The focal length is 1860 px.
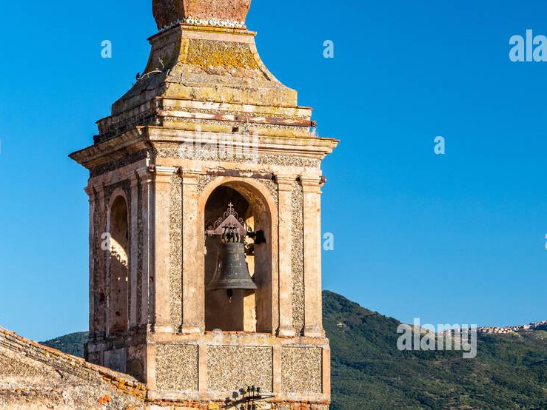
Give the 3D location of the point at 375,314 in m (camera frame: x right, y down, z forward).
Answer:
(2.83, 3.04, 51.65)

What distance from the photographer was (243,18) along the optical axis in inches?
1025

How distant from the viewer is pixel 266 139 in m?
25.1

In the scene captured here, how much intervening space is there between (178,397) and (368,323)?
26.6 meters

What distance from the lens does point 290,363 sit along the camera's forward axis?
25.1 meters

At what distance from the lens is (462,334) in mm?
55747

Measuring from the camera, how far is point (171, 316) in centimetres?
2449

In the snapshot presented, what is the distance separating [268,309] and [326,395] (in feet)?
4.58

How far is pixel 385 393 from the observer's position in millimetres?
45791

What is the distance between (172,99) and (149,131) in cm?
61

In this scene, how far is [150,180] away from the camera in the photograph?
80.6 feet

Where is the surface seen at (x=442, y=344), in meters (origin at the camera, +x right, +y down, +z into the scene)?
(4.75, 3.93, 52.60)

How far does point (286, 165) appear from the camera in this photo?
2532cm

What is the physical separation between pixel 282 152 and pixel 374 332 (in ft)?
83.4

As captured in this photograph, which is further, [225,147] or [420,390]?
[420,390]

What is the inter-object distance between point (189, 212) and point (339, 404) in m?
20.4

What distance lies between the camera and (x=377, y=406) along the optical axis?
44.5m

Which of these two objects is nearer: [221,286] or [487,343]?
[221,286]

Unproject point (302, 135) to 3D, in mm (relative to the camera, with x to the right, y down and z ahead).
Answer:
(393, -952, 25325)

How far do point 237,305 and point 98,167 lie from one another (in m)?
2.79

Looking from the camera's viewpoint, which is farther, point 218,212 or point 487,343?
point 487,343
